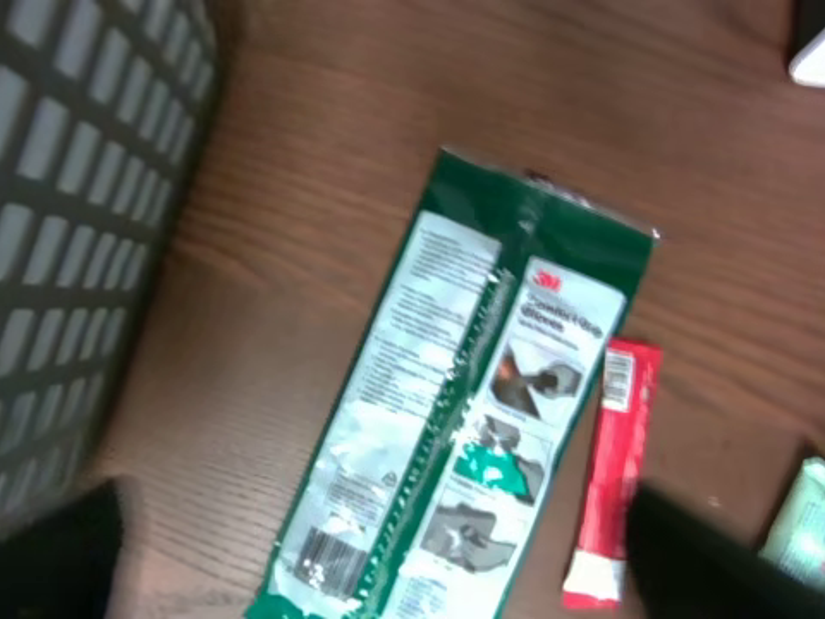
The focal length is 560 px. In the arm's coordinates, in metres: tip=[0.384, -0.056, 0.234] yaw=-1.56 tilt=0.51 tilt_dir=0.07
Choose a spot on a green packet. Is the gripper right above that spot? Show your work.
Green packet: pixel (519, 267)
Spot straight below the gripper: (379, 390)
Offset right in the image ≈ 0.081 m
Offset up in the image ≈ 0.072 m
Image right, in the arm's axes = (cos(yaw), sin(yaw)) = (cos(-1.56), sin(-1.56)) = (0.011, -1.000)
Image up, in the arm's axes = (-sin(yaw), cos(yaw)) = (1.000, 0.011)
Move = offset right × image right + offset up × image up = 0.081 × (0.011, -1.000) + 0.072 × (1.000, 0.011) = (0.073, -0.080) m
Target = tip + move = (0.384, -0.056) + (0.073, -0.080) = (0.457, -0.136) m
Length of the move = √(0.073² + (-0.080)²) = 0.108 m
Lined up (within 0.02 m)? 0.108 ≥ 0.02, so no
